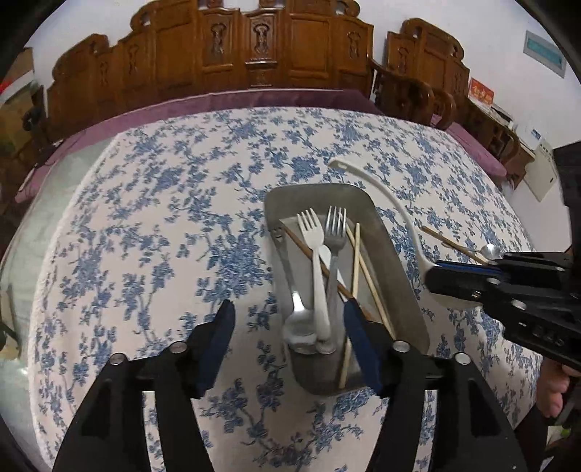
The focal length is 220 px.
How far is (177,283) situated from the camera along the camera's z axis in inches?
8.83

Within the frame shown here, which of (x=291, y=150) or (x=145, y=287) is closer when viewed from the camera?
(x=145, y=287)

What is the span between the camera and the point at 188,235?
0.261 metres

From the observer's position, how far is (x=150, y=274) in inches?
8.92

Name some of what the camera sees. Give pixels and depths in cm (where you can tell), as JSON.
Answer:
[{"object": "metal fork", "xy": [336, 247], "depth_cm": 26.1}, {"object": "white fork", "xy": [316, 261], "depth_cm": 23.8}, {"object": "smiley-handled spoon", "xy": [289, 269], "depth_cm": 24.2}, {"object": "metal tray", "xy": [394, 254], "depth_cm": 20.7}, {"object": "ladle", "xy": [406, 215]}]

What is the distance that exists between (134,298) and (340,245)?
0.834ft

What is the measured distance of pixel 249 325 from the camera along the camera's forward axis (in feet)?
0.679

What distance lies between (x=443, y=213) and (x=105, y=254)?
1.773ft

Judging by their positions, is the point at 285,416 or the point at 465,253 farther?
the point at 465,253

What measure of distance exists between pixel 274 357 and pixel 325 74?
4.100 ft

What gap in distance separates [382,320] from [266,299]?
126 millimetres

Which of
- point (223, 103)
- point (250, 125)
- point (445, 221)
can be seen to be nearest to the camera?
point (445, 221)

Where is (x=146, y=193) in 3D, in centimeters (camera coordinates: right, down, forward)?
(-23.2, -8.7, 30.0)

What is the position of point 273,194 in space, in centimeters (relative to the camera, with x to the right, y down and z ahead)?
(-1.8, -5.7, 24.0)

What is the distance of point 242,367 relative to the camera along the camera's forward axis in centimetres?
18.3

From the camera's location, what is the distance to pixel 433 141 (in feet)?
1.633

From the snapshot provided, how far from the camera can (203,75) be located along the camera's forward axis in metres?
0.820

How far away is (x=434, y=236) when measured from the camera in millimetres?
289
